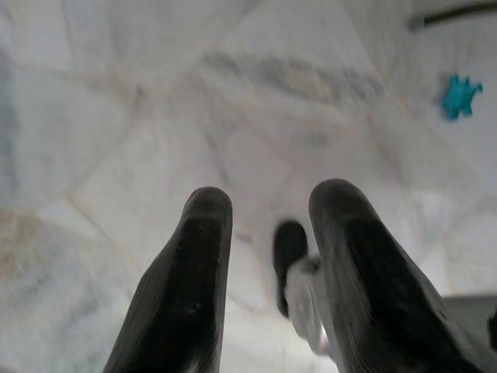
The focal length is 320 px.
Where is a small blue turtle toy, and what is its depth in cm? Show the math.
Pixel: (461, 92)
Endpoints: (454, 120), (468, 78)
Size in the image = √((468 - 454)² + (120 - 78)²) = 44 px
Actual size ≈ 8.9 cm
Depth = focal length · actual size / size in the image = 320 · 8.9 / 44 = 64.7 cm
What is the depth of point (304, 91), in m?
0.658
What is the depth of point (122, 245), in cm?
66.0
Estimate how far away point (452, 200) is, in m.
0.647
